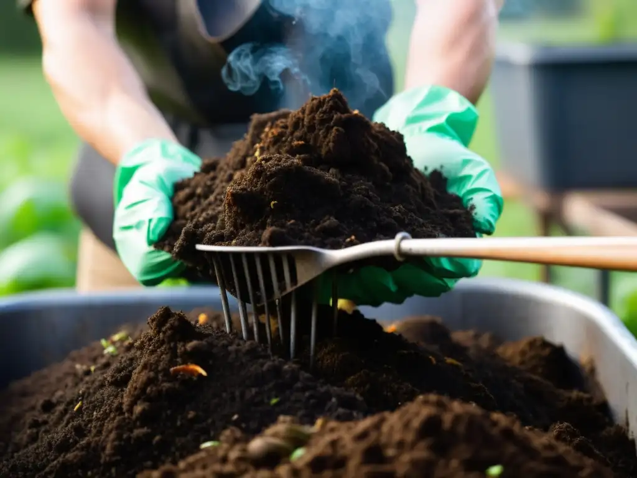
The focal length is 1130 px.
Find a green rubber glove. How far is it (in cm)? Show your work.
Location: (465, 176)
Endpoints: (400, 302), (457, 94)
Apparent size = √((457 - 400)² + (302 - 94)²) = 216 px
Physical size ≈ 23.4 cm
Distance from the camera = focal length × physical size / apparent size = 1130 × 23.4 / 216 = 122.4 cm
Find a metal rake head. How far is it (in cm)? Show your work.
Location: (269, 291)
Endpoints: (198, 245), (334, 332)
Apparent size = √((334 - 198)² + (332 - 245)²) = 161 px
Physical size ≈ 14.9 cm
Distance from the camera = focal length × physical size / apparent size = 1130 × 14.9 / 161 = 104.6 cm
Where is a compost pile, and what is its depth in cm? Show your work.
Location: (312, 187)
Endpoints: (175, 196), (445, 179)
Apparent size = √((445 - 175)² + (196 - 179)²) = 271 px
Physical size ≈ 25.7 cm
Distance from the camera = focal length × physical size / apparent size = 1130 × 25.7 / 271 = 107.2 cm
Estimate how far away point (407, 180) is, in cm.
111.4
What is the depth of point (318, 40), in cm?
144.9
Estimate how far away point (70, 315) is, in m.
1.433
